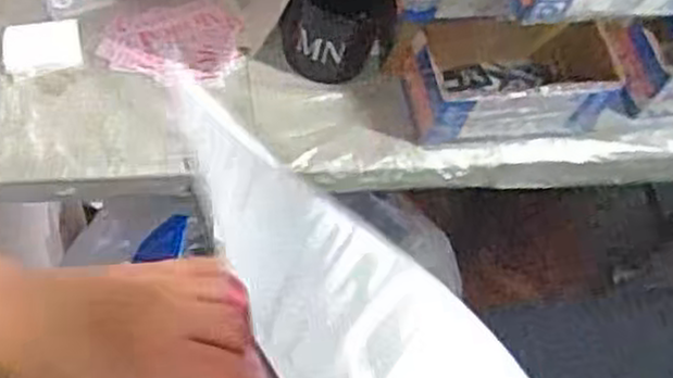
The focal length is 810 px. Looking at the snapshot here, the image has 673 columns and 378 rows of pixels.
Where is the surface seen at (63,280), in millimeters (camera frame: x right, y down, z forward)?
(-129, 44, 378)

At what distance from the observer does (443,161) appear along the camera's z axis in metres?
0.75

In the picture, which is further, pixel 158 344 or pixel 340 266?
pixel 158 344

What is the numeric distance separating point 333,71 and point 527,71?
18.1 centimetres

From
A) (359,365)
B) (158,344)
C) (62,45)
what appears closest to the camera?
(359,365)

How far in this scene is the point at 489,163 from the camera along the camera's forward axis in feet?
2.49

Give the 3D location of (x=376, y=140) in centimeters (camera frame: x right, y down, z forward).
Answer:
(3.4, -4.4, 74.2)

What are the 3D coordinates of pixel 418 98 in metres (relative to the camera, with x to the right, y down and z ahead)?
(0.070, -0.082, 0.740)

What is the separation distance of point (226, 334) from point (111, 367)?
2.24 inches

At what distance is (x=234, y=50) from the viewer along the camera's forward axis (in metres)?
0.76

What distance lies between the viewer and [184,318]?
390 millimetres

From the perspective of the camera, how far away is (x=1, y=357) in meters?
0.36

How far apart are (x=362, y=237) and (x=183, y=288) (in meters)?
0.15

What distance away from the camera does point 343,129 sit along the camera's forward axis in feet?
2.44

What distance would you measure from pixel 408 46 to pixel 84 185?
310 millimetres

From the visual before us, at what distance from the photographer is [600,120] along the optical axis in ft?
2.53

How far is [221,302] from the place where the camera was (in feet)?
1.34

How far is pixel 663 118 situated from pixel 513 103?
0.18 meters

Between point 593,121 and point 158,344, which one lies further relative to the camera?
point 593,121

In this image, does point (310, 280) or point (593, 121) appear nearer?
point (310, 280)

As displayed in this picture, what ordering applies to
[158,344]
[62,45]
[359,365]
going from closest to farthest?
1. [359,365]
2. [158,344]
3. [62,45]

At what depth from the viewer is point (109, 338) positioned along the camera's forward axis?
0.37 m

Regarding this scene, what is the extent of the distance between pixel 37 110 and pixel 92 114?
5.0 centimetres
